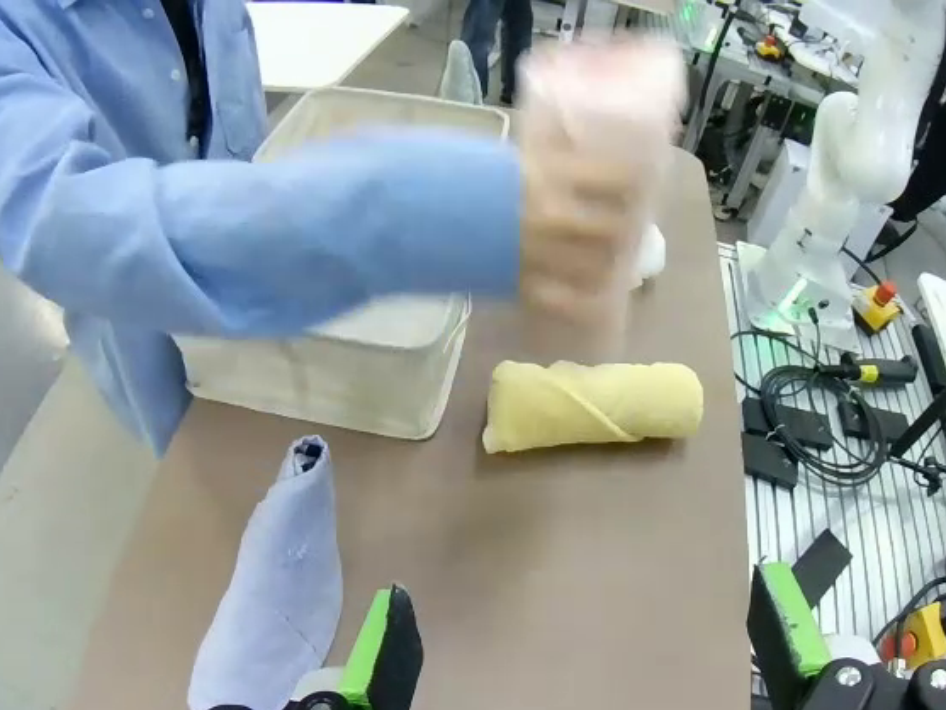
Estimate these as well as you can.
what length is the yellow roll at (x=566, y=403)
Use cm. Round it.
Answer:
22 cm
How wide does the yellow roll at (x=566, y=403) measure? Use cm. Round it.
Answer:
7 cm
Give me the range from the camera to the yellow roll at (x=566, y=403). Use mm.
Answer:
573 mm
